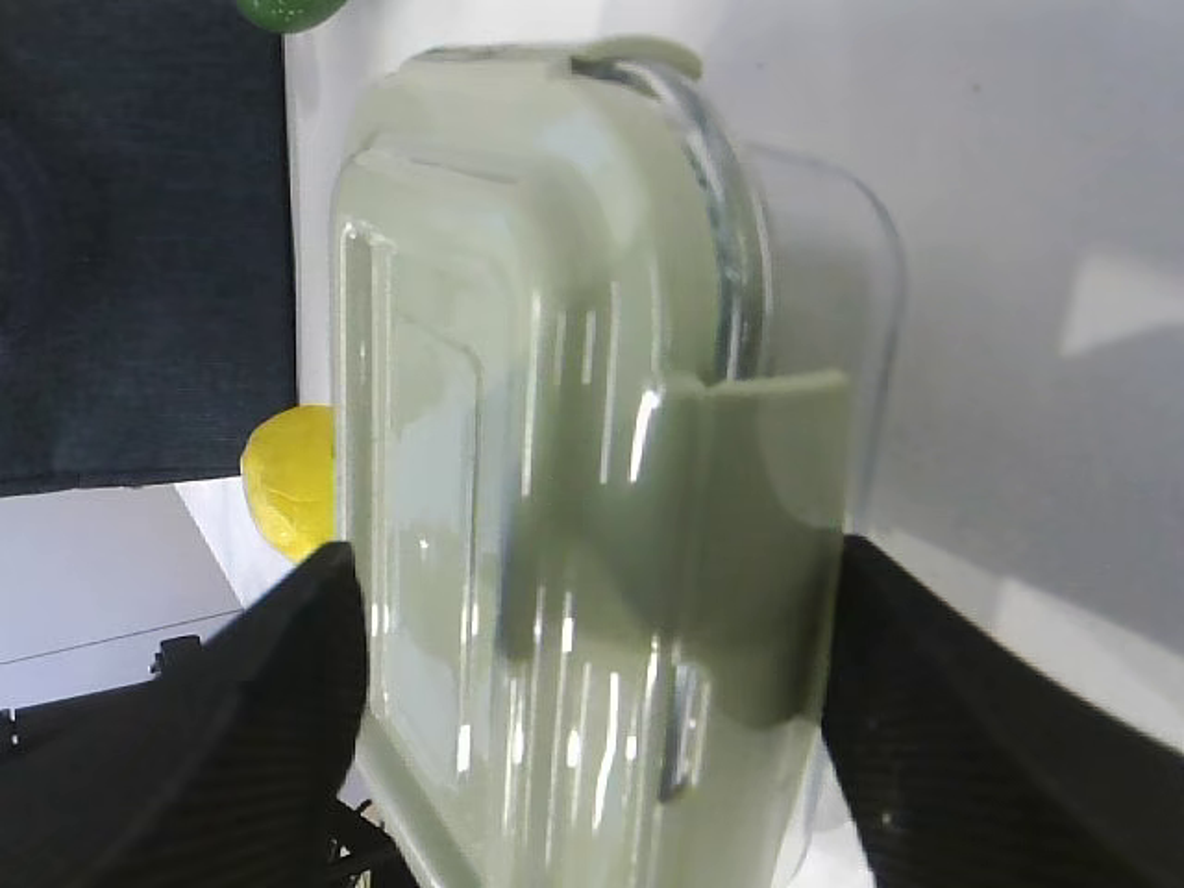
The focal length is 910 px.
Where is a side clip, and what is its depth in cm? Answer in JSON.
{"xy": [740, 537], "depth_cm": 9.6}
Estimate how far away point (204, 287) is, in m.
0.37
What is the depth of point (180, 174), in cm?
35.7
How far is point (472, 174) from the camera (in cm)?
10.9
